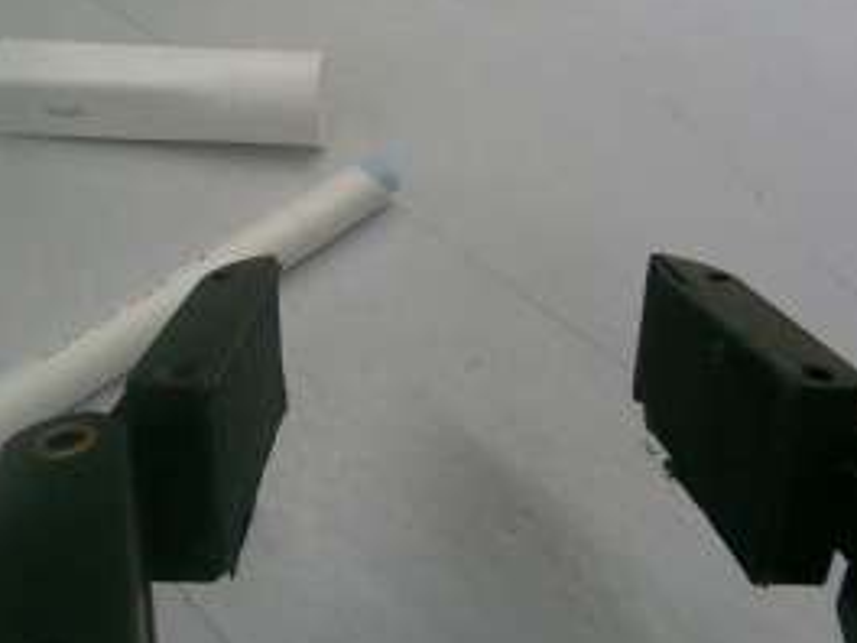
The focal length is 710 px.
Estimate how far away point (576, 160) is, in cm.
19.2
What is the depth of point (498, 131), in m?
0.198
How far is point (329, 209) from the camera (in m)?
0.165
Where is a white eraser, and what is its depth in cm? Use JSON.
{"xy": [66, 89], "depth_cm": 17.7}
